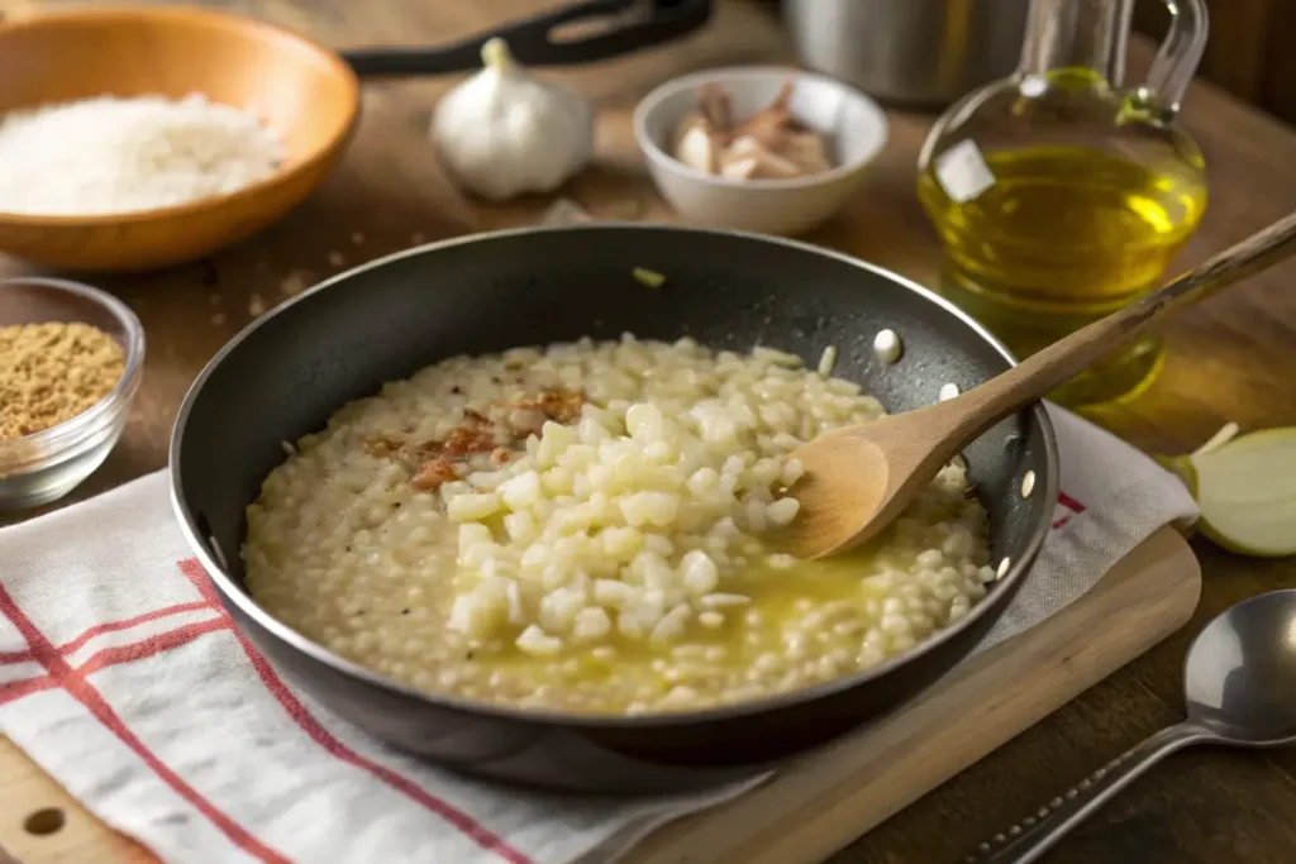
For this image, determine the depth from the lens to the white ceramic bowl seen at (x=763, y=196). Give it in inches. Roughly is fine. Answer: Around 32in
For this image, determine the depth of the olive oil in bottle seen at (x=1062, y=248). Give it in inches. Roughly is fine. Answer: Around 30in
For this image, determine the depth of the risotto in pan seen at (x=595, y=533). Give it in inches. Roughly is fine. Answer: Around 25in
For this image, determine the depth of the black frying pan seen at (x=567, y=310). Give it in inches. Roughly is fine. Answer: Around 29in
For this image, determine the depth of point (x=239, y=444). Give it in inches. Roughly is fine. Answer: Around 27in
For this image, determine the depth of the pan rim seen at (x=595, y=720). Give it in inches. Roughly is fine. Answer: Around 21in
